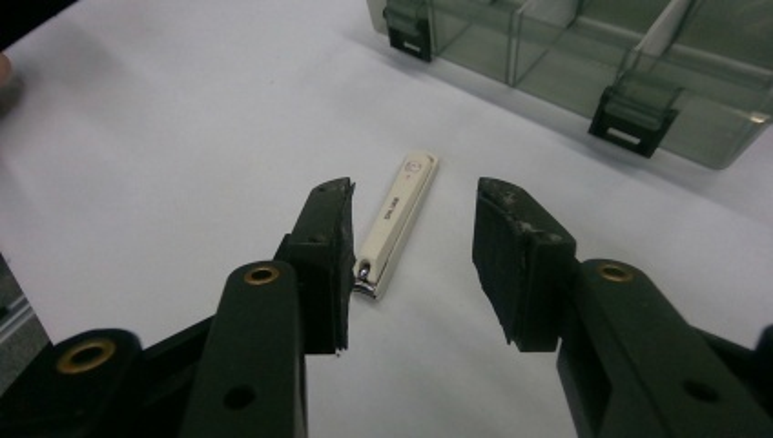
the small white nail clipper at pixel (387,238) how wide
1.5 cm.
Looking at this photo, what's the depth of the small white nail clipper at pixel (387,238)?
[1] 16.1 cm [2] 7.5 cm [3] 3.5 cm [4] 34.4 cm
1
